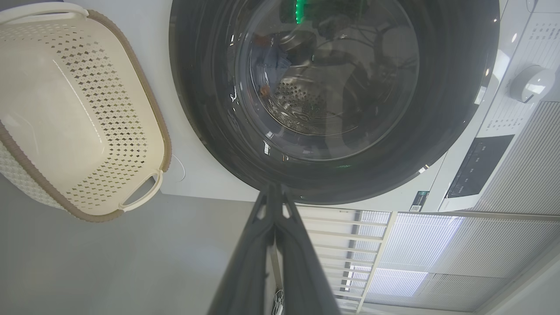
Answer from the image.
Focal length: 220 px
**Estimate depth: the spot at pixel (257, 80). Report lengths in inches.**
It's 14.7 in away.

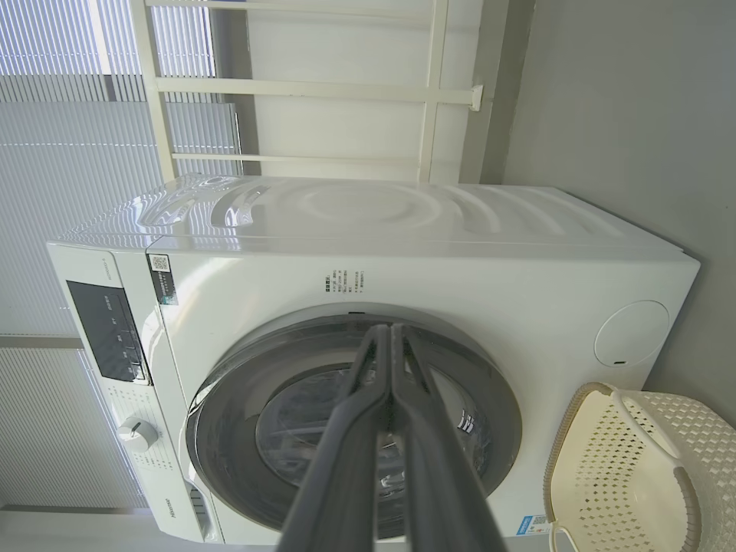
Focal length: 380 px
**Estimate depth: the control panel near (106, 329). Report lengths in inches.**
It's 18.2 in away.

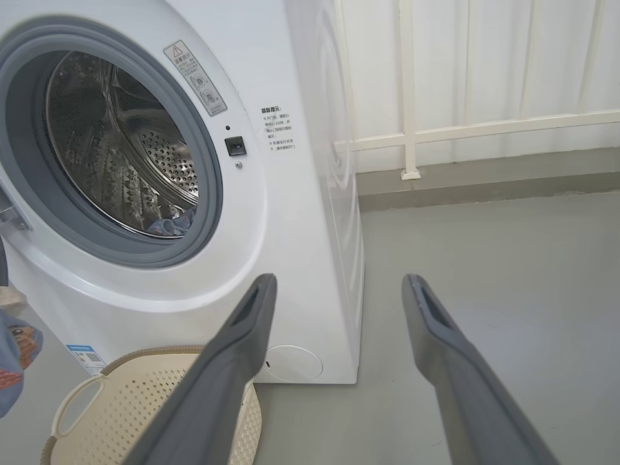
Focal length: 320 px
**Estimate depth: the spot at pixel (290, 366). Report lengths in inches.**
It's 21.4 in away.

